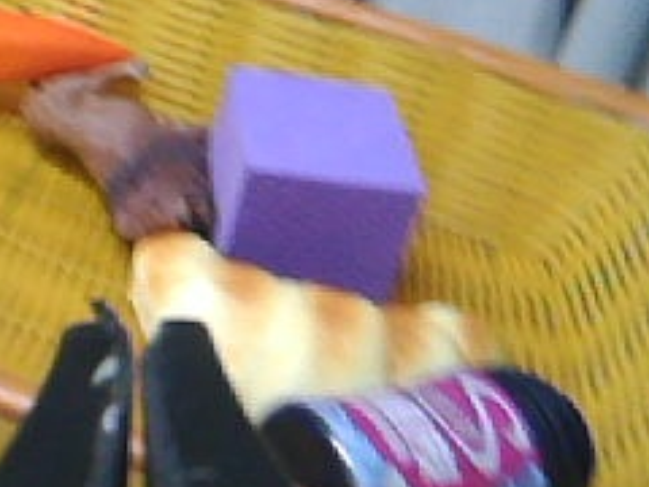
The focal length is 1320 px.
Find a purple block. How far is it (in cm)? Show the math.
Position in the image: (317, 177)
Endpoints: (211, 149), (420, 205)
Apparent size = √((420 − 211)² + (205 − 149)²) = 216 px
True size ≈ 7.3 cm
Depth = focal length × true size / apparent size = 1320 × 7.3 / 216 = 44.6 cm
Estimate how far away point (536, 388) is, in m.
0.353
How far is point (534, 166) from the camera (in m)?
0.506
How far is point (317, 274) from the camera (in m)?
0.429
